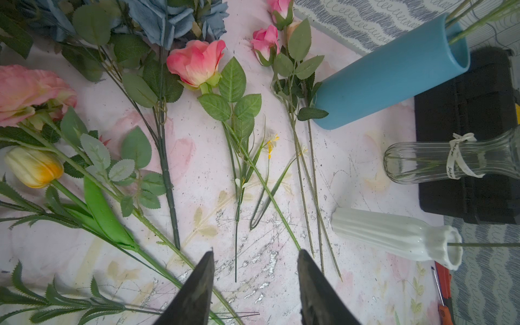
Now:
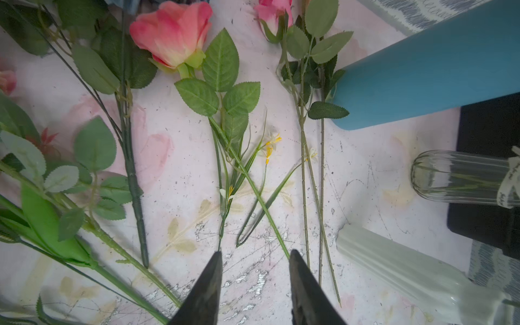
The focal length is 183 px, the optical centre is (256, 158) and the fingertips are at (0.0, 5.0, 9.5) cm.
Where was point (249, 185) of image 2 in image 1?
[256, 177]
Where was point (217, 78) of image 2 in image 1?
[230, 92]
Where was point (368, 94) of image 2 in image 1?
[340, 98]
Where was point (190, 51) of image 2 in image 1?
[211, 73]
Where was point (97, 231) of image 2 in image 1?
[141, 217]
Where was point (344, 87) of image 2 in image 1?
[322, 95]
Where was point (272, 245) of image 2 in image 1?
[279, 228]
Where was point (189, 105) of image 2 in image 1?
[209, 113]
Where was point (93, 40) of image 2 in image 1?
[138, 69]
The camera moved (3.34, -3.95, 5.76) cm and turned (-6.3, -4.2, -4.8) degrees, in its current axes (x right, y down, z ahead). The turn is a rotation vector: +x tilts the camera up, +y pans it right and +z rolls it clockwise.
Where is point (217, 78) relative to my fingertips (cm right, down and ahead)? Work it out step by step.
In image 1: (230, 92)
Lens distortion: small
Corrected for the turn = (230, 92) rotated by (6.3, 4.2, 4.8) degrees = (249, 67)
Disparity in x = 249 - 217 = 32 px
Pixels from centre = 249 - 256 = -7 px
Depth = (focal length * move right - pixels from centre * move ahead) / disparity = (183 * 3.34 - (-7) * 5.76) / 32 = (611.22 - (-40.32)) / 32 = 651.54 / 32 = 20.4 cm
Right of the camera ~ -4.3 cm
Down from the camera ~ -8.3 cm
Offset = (right, down, depth) - fingertips = (-4.3, -8.3, 20.4) - (0.0, 5.0, 9.5) = (-4.3, -13.3, 10.9) cm
Between the fingers? no
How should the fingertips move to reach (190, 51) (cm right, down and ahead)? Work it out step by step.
In image 1: (211, 73)
Lens distortion: small
Corrected for the turn = (211, 73) rotated by (6.3, 4.2, 4.8) degrees = (231, 45)
Disparity in x = 231 - 190 = 41 px
Pixels from centre = 231 - 256 = -25 px
Depth = (focal length * move right - pixels from centre * move ahead) / disparity = (183 * 3.34 - (-25) * 5.76) / 41 = (611.22 - (-144)) / 41 = 755.22 / 41 = 18.4 cm
Right of the camera ~ -6.6 cm
Down from the camera ~ -10.1 cm
Offset = (right, down, depth) - fingertips = (-6.6, -10.1, 18.4) - (0.0, 5.0, 9.5) = (-6.6, -15.1, 8.9) cm
Between the fingers? no
